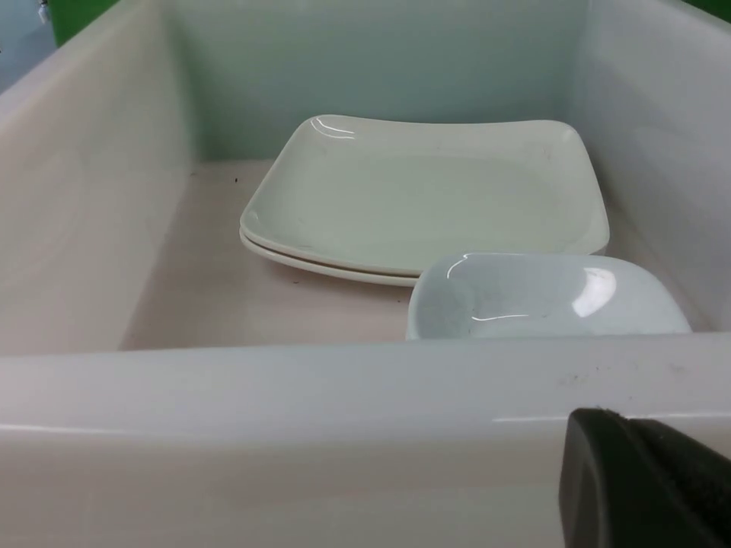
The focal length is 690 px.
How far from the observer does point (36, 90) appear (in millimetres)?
331

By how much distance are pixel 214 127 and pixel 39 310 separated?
0.336 meters

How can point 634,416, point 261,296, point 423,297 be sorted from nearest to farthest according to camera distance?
point 634,416 < point 423,297 < point 261,296

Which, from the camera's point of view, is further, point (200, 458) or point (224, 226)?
point (224, 226)

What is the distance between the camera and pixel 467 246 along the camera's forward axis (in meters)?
0.469

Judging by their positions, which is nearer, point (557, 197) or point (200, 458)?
point (200, 458)

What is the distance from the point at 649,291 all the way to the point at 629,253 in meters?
0.132

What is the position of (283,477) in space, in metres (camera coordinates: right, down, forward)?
(-0.018, 0.046, 0.154)

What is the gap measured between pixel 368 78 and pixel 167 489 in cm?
48.8

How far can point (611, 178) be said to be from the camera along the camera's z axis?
1.733 feet

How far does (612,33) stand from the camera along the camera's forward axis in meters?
0.537

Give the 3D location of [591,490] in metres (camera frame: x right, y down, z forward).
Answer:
(0.030, 0.029, 0.092)

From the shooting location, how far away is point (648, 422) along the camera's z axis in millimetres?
109

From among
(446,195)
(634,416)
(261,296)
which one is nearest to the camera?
(634,416)

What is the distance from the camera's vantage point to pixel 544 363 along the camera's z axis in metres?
0.160

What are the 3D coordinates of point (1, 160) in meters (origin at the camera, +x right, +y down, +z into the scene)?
(-0.152, -0.047, 0.288)

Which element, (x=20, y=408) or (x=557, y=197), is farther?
(x=557, y=197)

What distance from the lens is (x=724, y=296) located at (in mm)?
382

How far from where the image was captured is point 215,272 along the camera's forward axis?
1.504ft

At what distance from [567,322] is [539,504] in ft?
0.700

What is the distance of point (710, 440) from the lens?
0.491 ft

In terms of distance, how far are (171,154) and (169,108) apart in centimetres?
3.6

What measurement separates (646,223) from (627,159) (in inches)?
2.22
